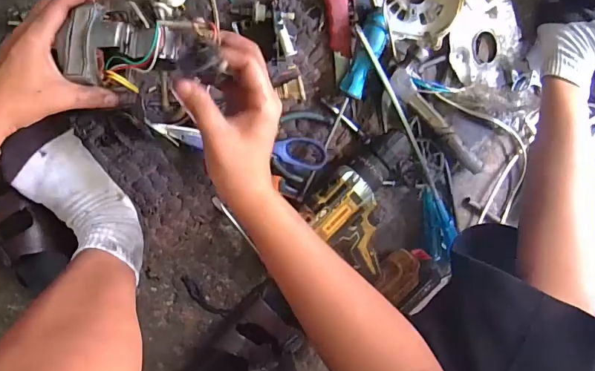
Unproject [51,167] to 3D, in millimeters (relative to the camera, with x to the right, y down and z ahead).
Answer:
(-250, -19, 422)

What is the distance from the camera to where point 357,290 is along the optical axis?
1.208 feet

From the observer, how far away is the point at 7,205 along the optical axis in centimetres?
45.7

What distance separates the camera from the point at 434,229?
2.121ft

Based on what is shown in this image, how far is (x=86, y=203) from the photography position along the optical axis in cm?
43.9

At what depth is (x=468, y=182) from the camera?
2.157 ft

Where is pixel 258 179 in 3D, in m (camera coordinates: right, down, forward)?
(-0.031, -0.005, 0.363)

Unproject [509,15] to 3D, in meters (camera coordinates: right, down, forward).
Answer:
(0.316, -0.225, 0.568)

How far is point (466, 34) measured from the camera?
1.819 feet

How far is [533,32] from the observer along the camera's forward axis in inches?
23.37

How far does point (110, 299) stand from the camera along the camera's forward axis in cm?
32.2

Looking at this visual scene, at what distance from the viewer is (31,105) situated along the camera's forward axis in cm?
32.4
